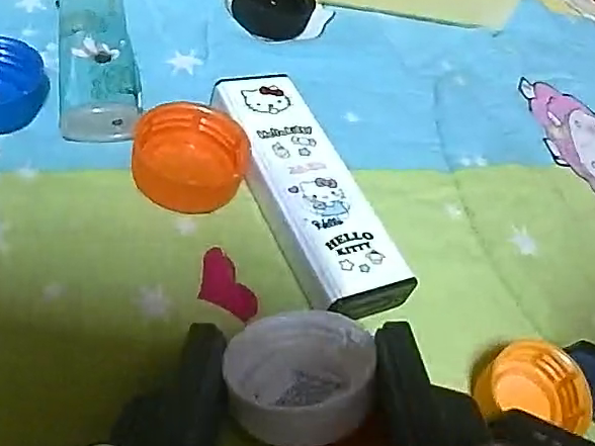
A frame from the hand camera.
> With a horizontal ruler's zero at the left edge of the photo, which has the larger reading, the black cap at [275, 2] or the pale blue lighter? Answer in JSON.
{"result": "the black cap"}
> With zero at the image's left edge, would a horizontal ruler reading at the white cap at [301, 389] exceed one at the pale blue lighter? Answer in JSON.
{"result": "yes"}
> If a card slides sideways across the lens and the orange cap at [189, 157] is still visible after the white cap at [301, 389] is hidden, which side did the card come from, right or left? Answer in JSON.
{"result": "right"}
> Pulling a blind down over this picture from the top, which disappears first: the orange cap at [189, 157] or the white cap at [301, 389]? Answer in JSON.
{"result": "the orange cap"}
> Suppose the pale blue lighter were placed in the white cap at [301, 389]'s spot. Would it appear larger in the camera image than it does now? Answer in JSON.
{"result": "yes"}
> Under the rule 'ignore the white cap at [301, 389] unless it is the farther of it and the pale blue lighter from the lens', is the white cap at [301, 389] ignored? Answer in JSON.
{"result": "yes"}
